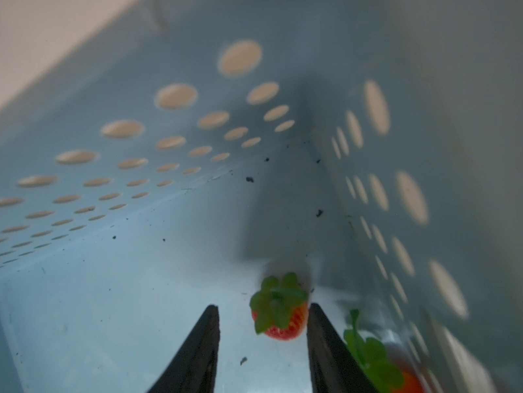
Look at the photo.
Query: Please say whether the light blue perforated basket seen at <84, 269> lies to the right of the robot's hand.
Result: No
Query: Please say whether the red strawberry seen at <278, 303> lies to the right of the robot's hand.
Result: Yes
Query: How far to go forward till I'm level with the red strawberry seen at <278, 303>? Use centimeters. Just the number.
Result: 1.3
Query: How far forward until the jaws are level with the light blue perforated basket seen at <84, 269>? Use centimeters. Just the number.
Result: 4.6
